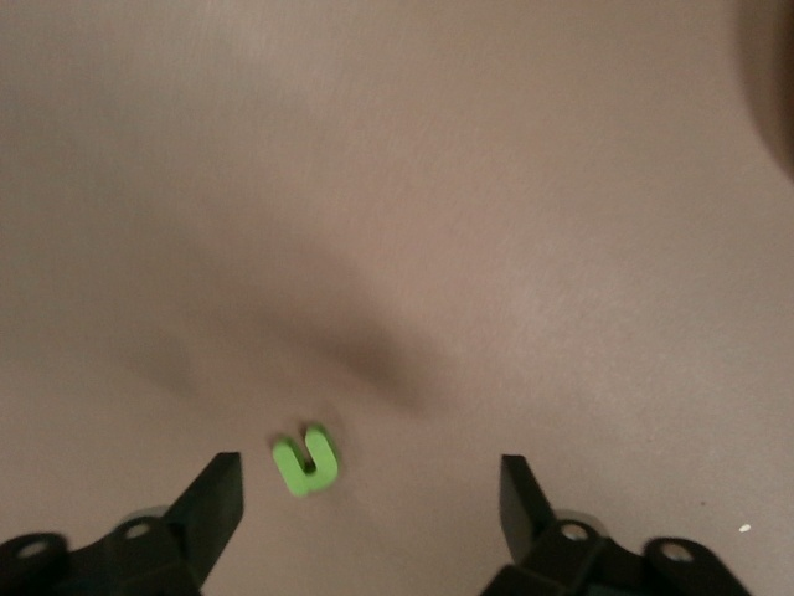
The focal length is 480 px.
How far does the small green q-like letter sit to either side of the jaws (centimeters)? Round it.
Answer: Left 3 centimetres
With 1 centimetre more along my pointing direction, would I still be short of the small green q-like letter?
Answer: Yes
